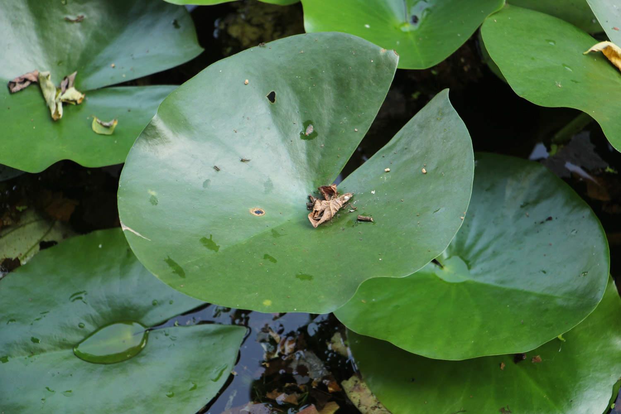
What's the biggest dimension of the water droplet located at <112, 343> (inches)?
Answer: 1.7 inches
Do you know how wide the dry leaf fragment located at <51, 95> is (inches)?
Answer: 0.4 inches
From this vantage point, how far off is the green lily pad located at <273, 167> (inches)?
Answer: 14.4 inches
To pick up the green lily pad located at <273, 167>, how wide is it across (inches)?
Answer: 7.4 inches
